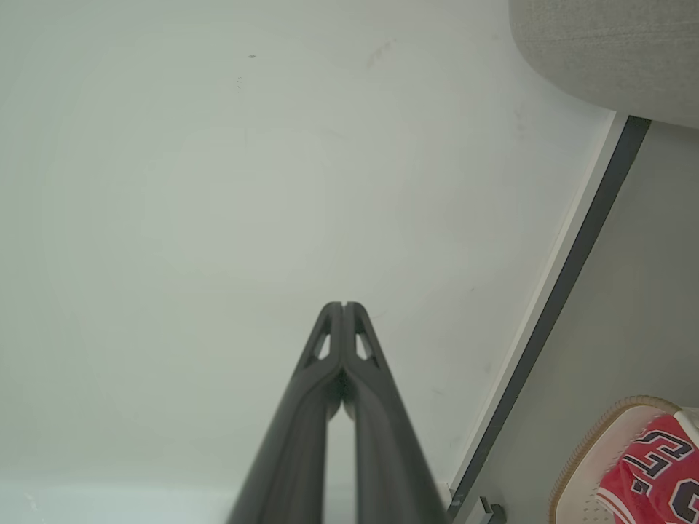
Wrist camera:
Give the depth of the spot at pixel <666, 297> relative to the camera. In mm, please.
489
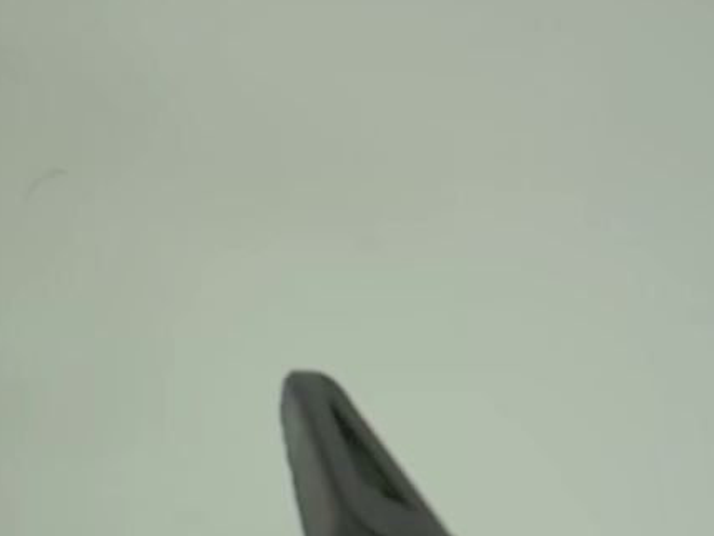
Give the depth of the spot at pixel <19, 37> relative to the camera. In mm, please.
535
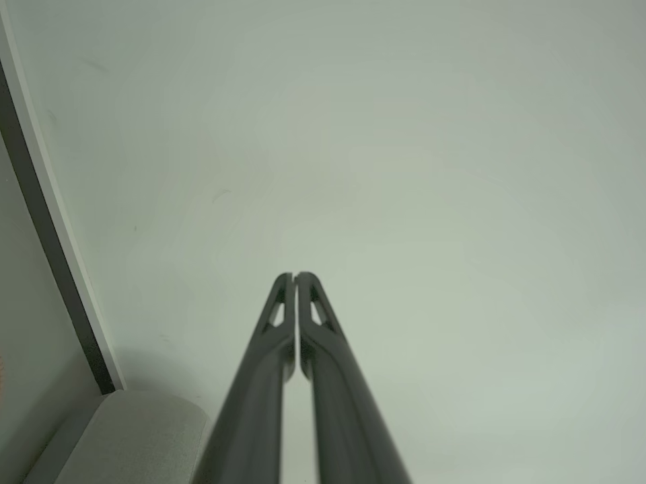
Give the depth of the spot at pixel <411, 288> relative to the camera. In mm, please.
708
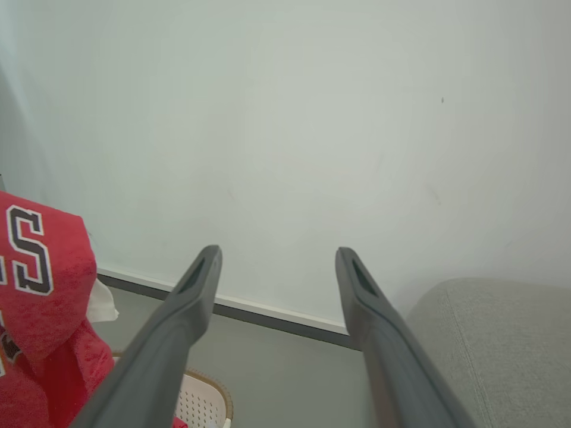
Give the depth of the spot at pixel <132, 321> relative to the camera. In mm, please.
773
